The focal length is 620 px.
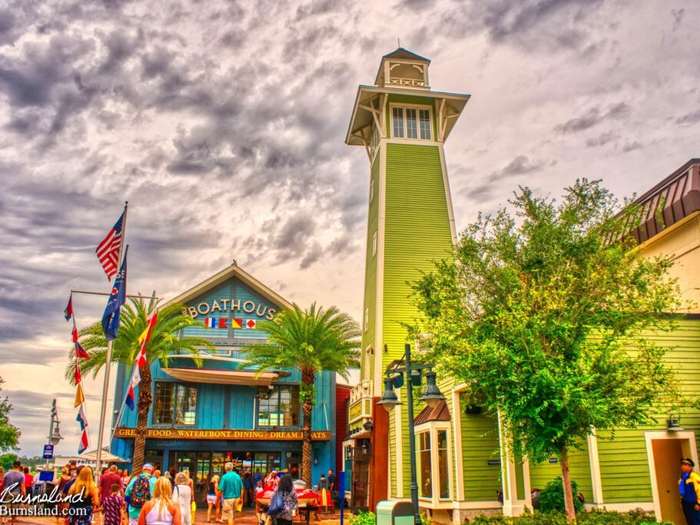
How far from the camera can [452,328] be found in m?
14.7

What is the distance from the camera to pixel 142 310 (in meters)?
30.7

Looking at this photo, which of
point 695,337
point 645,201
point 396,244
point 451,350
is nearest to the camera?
point 451,350

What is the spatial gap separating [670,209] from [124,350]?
24.6 meters

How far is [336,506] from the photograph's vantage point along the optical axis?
3039cm

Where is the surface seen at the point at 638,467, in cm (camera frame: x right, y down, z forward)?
(730, 520, 1564)

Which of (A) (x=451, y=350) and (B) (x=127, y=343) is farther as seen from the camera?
(B) (x=127, y=343)

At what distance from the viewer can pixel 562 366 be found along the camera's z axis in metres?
12.7

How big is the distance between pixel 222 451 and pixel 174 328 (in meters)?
7.45

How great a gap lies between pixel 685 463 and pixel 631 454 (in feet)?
7.29

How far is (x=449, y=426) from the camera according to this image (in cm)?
1845

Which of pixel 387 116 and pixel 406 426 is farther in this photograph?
pixel 387 116

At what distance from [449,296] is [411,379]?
104 inches

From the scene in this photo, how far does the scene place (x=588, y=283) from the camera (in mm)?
13989

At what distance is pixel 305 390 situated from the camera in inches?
1238

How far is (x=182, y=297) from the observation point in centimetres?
3488

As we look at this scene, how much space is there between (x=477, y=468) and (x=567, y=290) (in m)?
7.13

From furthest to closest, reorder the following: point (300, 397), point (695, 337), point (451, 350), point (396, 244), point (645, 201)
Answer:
point (300, 397)
point (396, 244)
point (645, 201)
point (695, 337)
point (451, 350)

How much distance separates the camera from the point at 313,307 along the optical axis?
106ft

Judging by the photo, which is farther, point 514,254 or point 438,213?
point 438,213

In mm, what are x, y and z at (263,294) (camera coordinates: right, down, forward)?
(-5086, 1862, 36503)

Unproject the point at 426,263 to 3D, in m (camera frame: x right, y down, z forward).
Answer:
(3.40, 0.04, 27.61)

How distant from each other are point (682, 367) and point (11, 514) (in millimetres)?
19135
